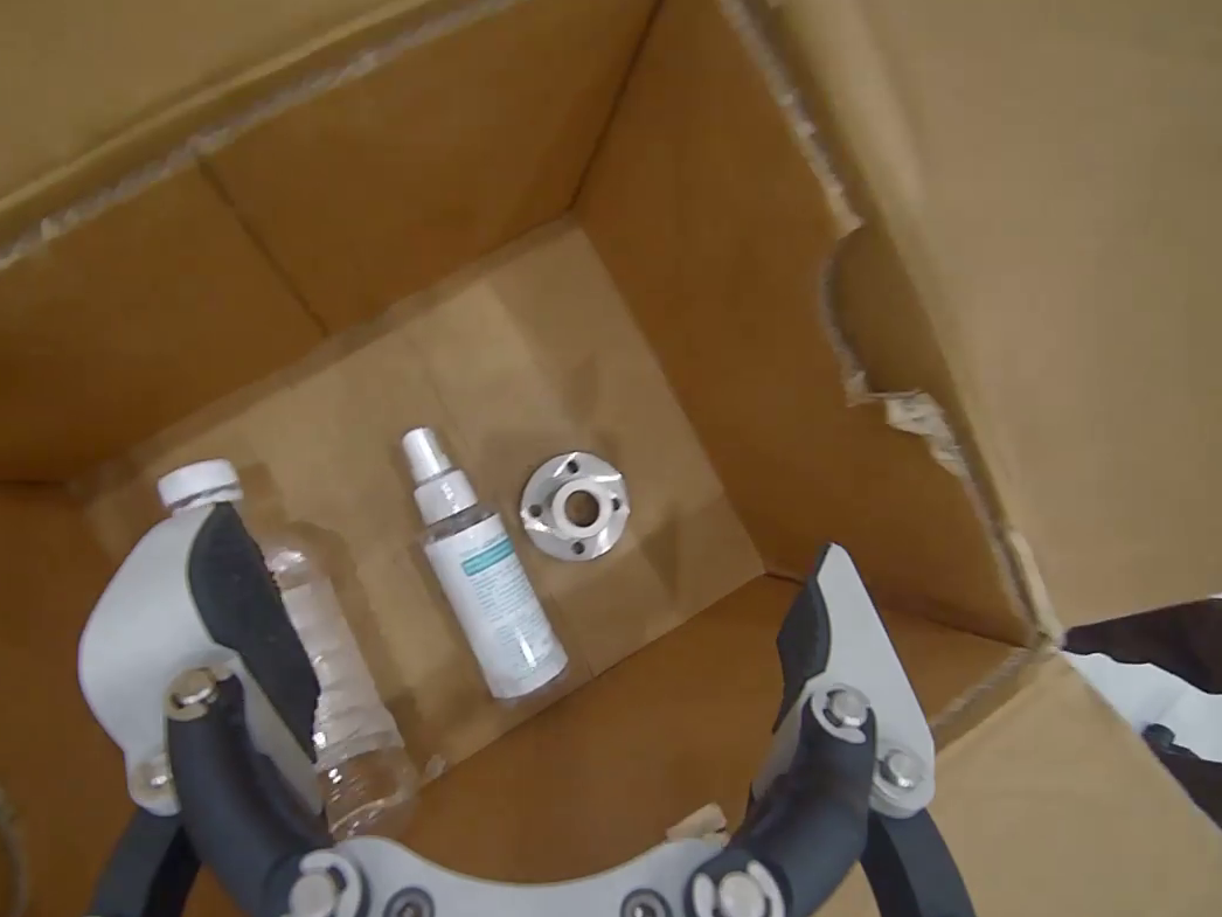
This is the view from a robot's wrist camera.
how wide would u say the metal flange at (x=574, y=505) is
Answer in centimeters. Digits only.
5.6
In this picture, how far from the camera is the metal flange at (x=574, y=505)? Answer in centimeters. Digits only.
28.8
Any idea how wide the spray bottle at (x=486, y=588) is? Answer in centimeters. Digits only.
3.8
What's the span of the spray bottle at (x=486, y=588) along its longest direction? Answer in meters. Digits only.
0.134
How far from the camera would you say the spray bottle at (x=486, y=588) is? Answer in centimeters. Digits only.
25.0
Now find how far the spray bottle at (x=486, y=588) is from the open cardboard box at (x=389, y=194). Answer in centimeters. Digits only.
15.7
